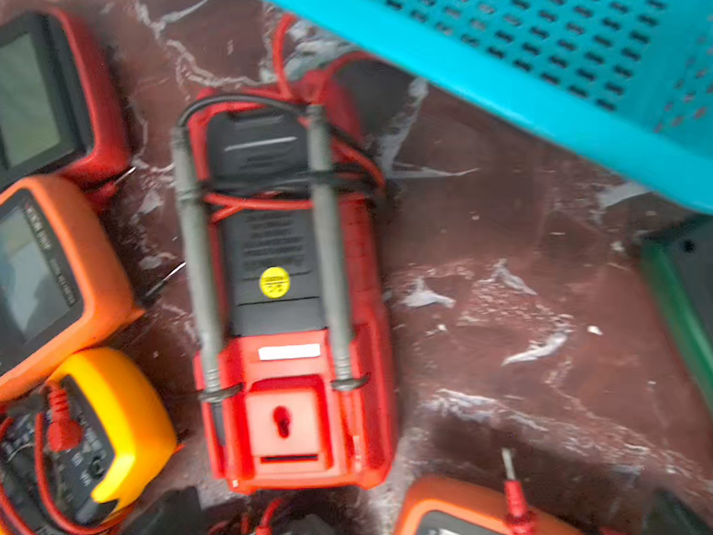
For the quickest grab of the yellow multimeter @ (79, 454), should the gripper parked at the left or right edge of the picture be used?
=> left
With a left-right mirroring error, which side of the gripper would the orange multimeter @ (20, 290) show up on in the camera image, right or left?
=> right
